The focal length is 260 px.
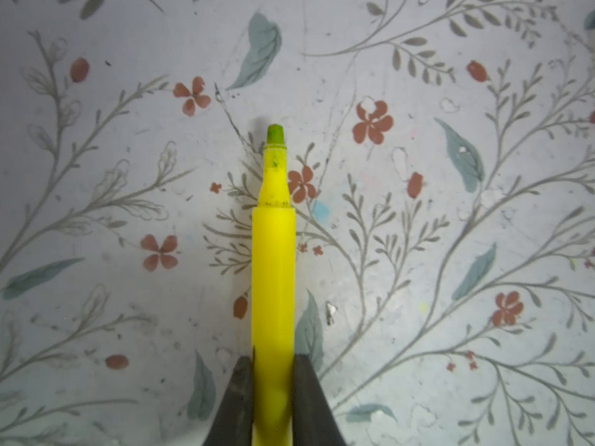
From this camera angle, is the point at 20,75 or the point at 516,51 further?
the point at 516,51

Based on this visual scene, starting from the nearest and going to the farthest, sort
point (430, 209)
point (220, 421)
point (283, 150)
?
1. point (220, 421)
2. point (283, 150)
3. point (430, 209)

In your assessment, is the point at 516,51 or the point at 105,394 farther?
the point at 516,51

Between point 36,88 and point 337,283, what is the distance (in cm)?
12.6

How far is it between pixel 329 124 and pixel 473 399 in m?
0.128

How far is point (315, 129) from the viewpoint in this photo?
100 mm

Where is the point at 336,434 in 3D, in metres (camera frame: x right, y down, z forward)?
(0.009, 0.046, 0.061)

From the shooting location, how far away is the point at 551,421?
0.129 metres

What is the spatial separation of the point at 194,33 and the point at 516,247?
0.152m

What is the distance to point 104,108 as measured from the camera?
0.085 m

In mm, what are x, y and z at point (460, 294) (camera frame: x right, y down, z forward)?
(69, 28, 116)

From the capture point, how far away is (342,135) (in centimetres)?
10.2

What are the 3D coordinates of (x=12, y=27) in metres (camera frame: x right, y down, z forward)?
(-0.095, -0.061, 0.078)

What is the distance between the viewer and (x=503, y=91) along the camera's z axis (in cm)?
11.3

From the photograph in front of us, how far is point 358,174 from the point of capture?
10.4 cm

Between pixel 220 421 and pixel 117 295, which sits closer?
pixel 220 421

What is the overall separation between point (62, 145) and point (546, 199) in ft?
0.629

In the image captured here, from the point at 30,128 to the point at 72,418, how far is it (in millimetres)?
100

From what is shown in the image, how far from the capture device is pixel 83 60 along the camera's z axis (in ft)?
0.272

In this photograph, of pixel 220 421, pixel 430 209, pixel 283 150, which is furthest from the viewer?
pixel 430 209

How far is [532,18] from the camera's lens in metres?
0.113

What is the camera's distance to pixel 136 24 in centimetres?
8.6

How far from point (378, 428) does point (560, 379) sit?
0.286 ft
